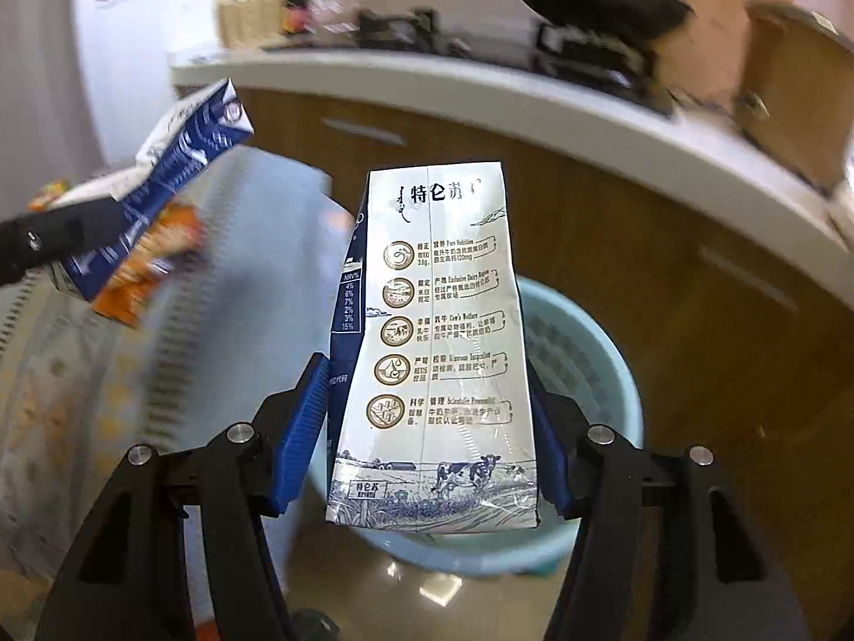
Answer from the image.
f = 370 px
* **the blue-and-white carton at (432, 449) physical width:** 0.061 m.
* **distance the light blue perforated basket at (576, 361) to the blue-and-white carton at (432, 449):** 0.280 m.
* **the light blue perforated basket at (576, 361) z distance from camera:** 0.325 m.
